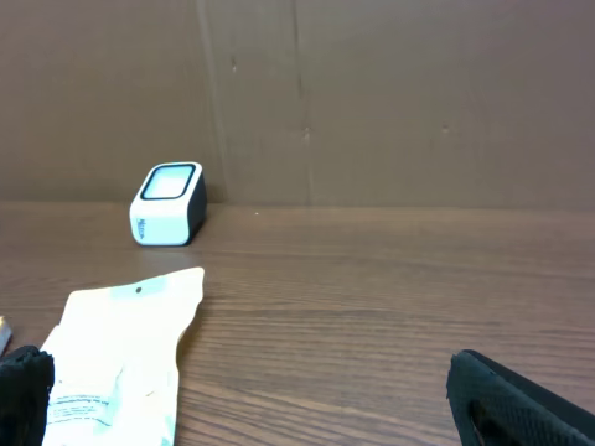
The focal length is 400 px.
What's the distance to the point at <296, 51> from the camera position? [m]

about 0.564m

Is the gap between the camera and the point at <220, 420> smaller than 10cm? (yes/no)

no

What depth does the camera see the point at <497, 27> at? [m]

about 0.498m

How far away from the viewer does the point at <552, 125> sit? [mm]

about 530mm

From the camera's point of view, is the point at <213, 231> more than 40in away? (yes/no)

no

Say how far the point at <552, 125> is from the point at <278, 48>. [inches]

about 14.5in

